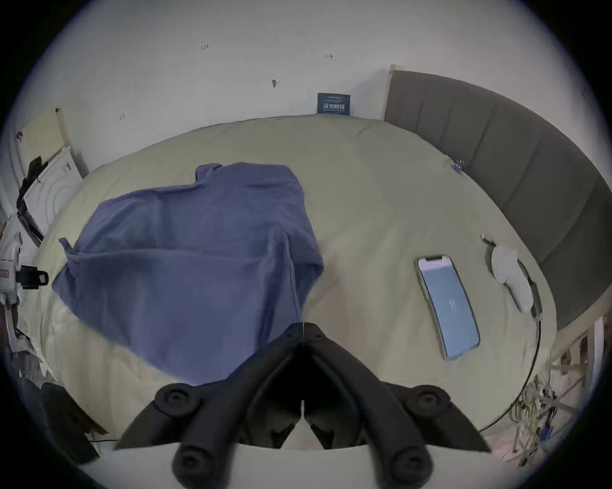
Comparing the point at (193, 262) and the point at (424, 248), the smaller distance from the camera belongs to the point at (193, 262).
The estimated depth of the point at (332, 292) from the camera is eight inches.
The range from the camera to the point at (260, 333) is six inches.
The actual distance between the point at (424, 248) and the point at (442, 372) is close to seven inches.
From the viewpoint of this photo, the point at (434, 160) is fifteen inches away.
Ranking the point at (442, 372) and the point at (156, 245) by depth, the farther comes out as the point at (156, 245).
